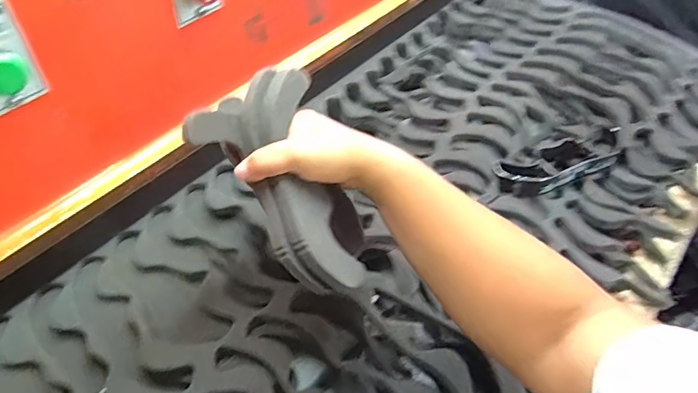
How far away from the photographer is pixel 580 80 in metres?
0.816

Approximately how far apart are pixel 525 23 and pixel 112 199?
79.9 centimetres

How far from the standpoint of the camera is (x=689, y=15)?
101.5cm

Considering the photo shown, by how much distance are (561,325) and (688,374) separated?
3.06 inches

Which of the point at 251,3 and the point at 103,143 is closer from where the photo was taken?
the point at 103,143

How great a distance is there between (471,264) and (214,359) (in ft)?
0.844

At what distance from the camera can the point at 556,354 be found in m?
0.361

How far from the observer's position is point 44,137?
1.457 ft

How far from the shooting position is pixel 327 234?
0.397m

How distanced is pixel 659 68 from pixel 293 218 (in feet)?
2.435

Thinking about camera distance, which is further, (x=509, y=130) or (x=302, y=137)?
(x=509, y=130)

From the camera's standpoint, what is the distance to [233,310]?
19.21 inches

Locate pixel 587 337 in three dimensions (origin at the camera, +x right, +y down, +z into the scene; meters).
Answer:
(0.158, 0.095, 0.349)

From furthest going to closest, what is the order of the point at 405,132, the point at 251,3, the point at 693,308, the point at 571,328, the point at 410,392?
1. the point at 693,308
2. the point at 405,132
3. the point at 251,3
4. the point at 410,392
5. the point at 571,328

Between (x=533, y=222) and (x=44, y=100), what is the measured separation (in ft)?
1.876

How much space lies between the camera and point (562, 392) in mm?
363

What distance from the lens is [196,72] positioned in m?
0.533

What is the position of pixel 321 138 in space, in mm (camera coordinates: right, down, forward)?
(-26, -51, 411)

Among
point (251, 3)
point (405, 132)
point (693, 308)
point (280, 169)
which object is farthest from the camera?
point (693, 308)

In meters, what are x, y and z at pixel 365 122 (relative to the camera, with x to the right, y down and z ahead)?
(0.022, -0.114, 0.724)

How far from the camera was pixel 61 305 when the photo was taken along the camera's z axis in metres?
0.472

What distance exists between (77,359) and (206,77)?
0.339 m

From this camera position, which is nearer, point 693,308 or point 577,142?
point 577,142
